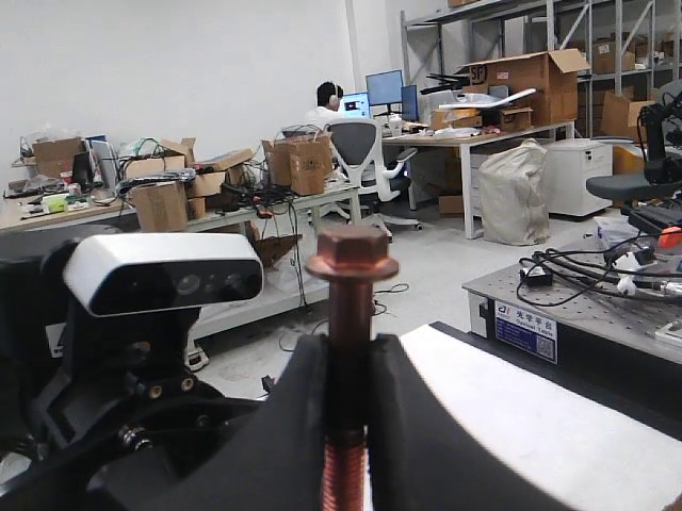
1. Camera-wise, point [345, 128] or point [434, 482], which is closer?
point [434, 482]
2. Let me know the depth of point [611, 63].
approx. 5336 mm
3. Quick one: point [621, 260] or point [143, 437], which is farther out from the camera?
point [621, 260]
